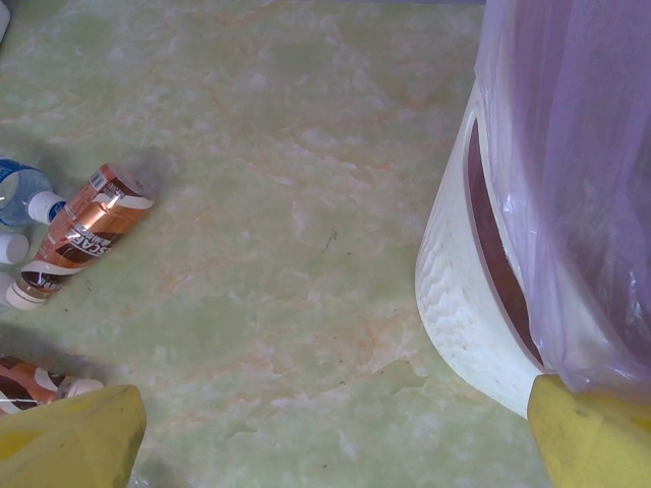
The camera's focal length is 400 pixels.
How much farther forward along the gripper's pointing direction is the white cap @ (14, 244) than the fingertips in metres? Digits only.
0.291
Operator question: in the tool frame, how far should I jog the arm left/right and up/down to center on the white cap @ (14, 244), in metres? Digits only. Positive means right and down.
-0.320, 0.094
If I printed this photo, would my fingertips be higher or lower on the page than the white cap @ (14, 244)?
lower
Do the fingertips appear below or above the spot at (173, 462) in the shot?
above
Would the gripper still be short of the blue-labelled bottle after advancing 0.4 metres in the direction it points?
no
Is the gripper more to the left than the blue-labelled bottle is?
no
